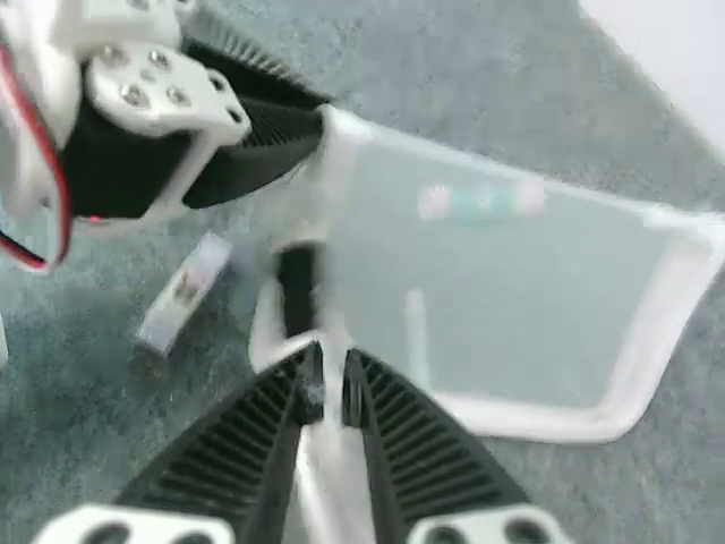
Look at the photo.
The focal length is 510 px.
Input: How far into the scene is the surface at x=282, y=79, counting from the camera? [m]
Output: about 0.178 m
Input: Kindly provide the distance between the surface at x=59, y=366 and the surface at x=75, y=108. [m]
Output: about 0.174 m
Input: From where this photo was taken, how far away is the surface at x=704, y=154? [m]
Output: about 0.439 m
Input: What's the camera's distance to the surface at x=75, y=108? [m]
Output: about 0.102 m
Input: How much distance separates the camera from the surface at x=471, y=358? [m]
Output: about 0.270 m
Input: Determine whether the surface at x=258, y=468 is located at a distance greater than 0.2 m from the camera.
Output: no
